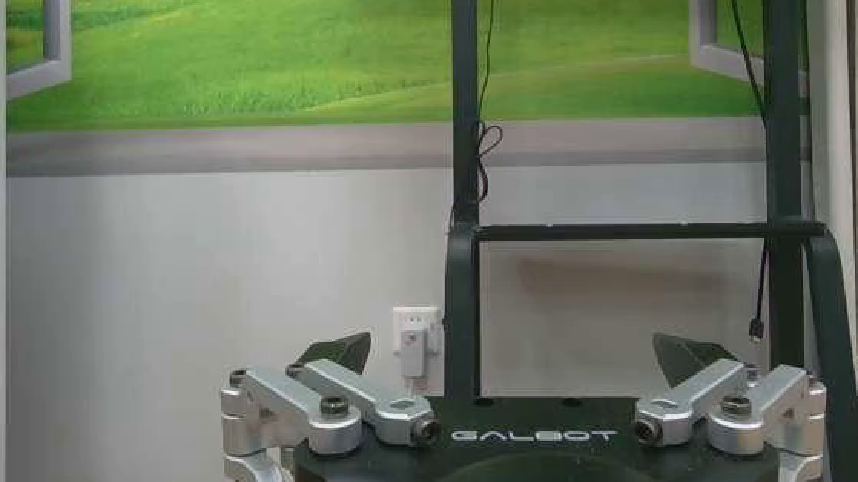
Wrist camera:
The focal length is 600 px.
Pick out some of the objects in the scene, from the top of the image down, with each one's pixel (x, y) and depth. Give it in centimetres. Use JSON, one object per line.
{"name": "white wall socket", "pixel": [415, 318], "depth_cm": 109.0}
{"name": "white power adapter", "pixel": [416, 330], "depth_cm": 108.1}

